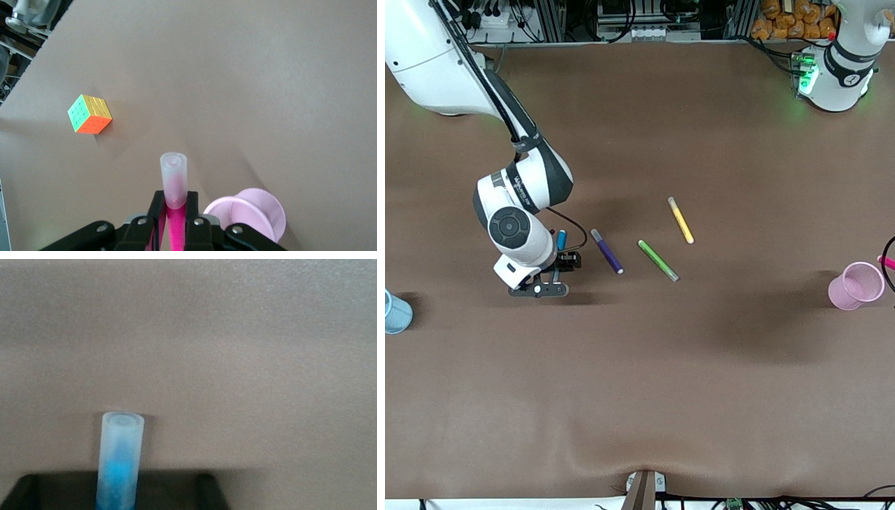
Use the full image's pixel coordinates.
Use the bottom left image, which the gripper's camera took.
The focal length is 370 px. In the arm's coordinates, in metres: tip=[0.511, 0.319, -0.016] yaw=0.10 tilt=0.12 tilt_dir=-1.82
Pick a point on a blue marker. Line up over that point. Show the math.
Blue marker: pixel (122, 449)
Spot straight below the gripper: (117, 488)
Offset right in the image ≈ 0.005 m
Offset up in the image ≈ 0.032 m
Image right, in the arm's axes = (cos(yaw), sin(yaw)) = (cos(0.10), sin(0.10)) = (0.995, 0.100)
Image up, in the arm's axes = (-sin(yaw), cos(yaw)) = (-0.100, 0.995)
Move = offset right × image right + offset up × image up = 0.005 × (0.995, 0.100) + 0.032 × (-0.100, 0.995) = (0.002, 0.032) m
Target = tip + move = (0.511, 0.319) + (0.002, 0.032) = (0.513, 0.351) m
Length of the move = √(0.002² + 0.032²) = 0.032 m
Already lined up (within 0.02 m)? 0.032 ≥ 0.02, so no
